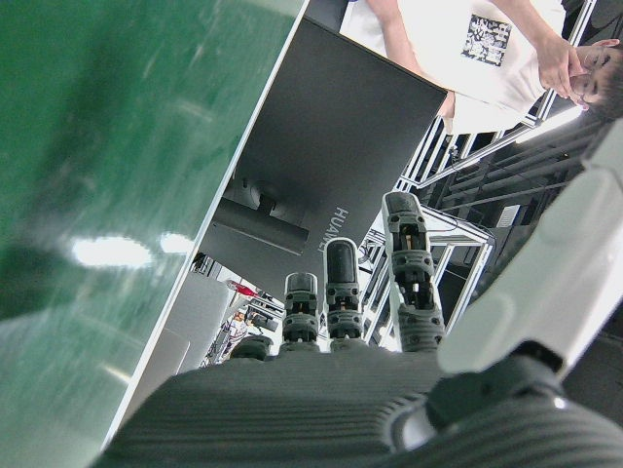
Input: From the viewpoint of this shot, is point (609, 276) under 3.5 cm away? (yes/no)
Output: No
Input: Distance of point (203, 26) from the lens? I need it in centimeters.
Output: Its depth is about 13.2 cm.
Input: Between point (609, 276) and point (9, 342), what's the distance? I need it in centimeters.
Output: About 12.5 cm.
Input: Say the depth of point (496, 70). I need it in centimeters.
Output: Maybe 128.3 cm.
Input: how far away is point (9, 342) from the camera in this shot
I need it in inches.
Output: It's 4.2 in away.
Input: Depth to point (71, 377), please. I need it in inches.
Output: Looks like 6.3 in.
